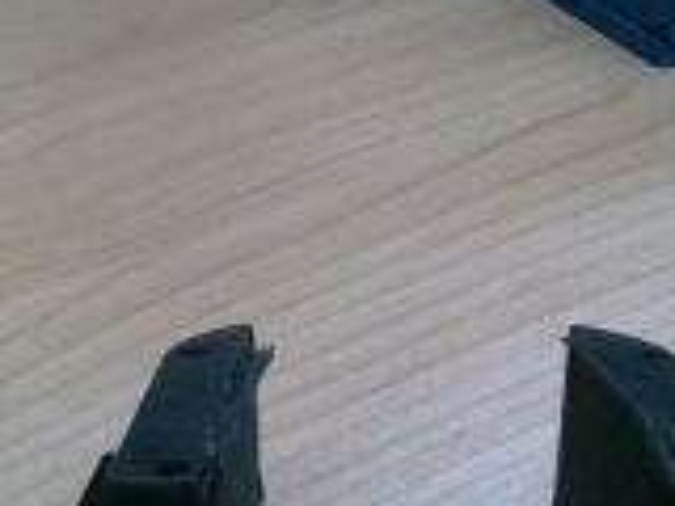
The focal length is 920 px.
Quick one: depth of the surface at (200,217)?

approx. 19.5 centimetres

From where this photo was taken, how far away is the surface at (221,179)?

approx. 20.5 centimetres

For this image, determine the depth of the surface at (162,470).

approx. 7.3 centimetres

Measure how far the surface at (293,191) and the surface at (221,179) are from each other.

approx. 1.7 centimetres

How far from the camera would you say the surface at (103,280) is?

approx. 18.0 centimetres

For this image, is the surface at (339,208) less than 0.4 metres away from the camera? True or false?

true

